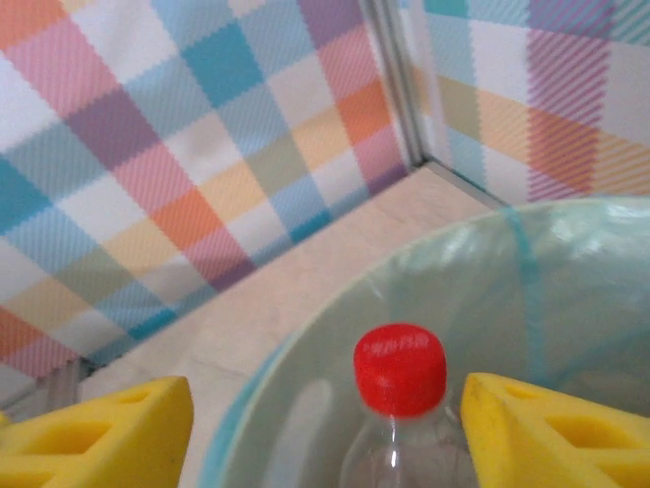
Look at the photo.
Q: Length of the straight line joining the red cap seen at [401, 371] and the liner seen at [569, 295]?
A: Just about 0.148 m.
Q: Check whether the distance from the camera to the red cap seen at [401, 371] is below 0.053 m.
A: No
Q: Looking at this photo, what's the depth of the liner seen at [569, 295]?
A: 0.199 m or so.
